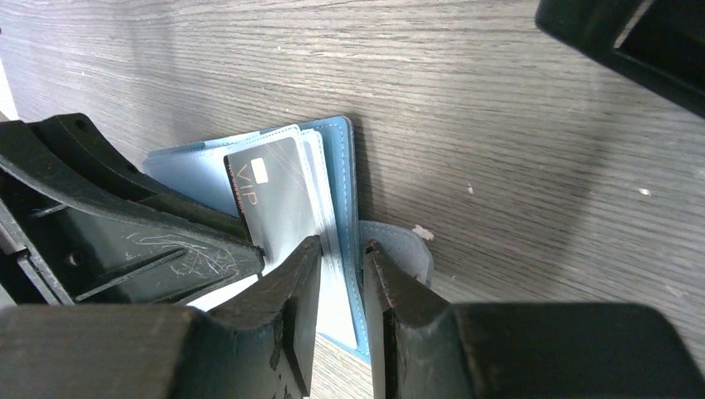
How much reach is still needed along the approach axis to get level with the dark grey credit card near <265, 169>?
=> around 30 mm
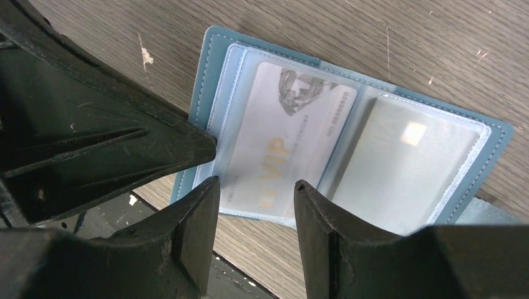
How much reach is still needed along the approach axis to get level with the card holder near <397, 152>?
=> around 6 mm
